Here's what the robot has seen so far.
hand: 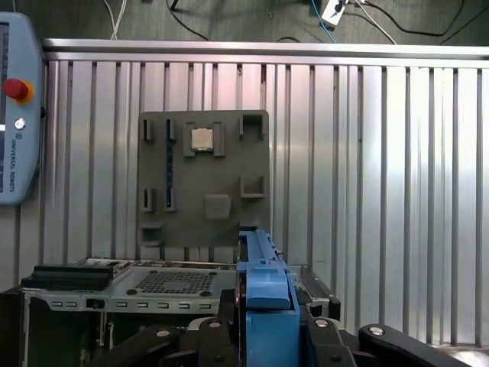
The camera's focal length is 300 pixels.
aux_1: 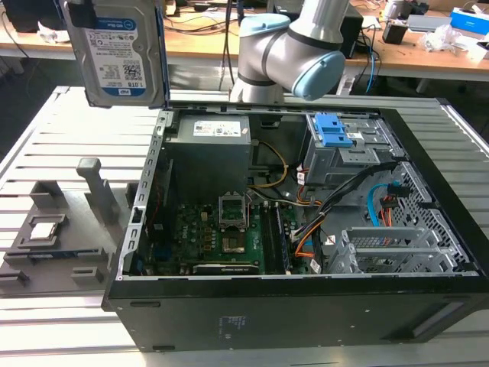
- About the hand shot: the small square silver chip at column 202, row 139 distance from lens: 47 centimetres
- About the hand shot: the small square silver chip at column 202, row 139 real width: 3 centimetres
